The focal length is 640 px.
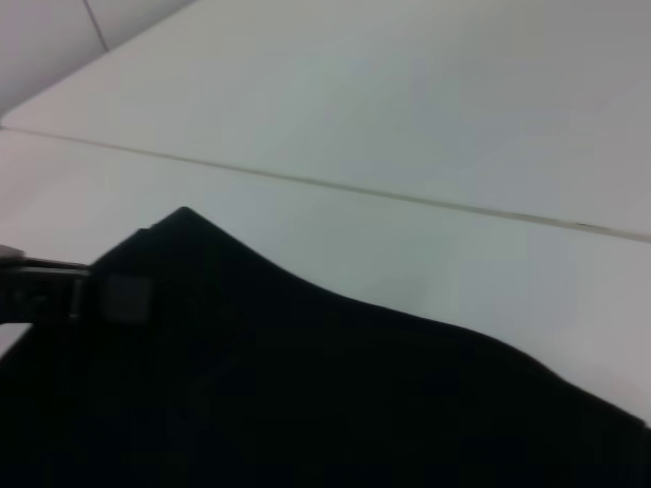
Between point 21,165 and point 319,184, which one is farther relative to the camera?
point 21,165

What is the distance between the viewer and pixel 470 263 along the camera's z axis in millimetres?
320

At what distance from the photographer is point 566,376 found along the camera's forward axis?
25.5 cm

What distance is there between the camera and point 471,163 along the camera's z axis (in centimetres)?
39.2

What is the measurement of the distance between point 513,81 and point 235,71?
26.9cm

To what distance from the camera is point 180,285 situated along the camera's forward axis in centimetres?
33.6

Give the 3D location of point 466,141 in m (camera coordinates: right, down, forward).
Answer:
(0.091, -0.067, 0.415)

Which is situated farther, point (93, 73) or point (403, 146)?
point (93, 73)

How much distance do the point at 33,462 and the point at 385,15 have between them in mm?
516

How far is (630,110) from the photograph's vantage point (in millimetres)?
399

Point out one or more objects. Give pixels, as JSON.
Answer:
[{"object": "shirt", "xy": [334, 404]}]

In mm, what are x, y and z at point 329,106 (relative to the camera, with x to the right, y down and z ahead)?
(3, -108, 503)

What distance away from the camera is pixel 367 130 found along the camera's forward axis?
45.7 centimetres

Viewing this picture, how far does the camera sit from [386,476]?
0.240 metres

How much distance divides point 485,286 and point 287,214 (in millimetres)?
139

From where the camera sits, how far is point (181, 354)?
0.997ft

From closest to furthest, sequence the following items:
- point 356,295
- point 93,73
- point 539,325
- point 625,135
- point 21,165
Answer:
point 539,325, point 356,295, point 625,135, point 21,165, point 93,73

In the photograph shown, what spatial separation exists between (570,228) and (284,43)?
40.4 cm
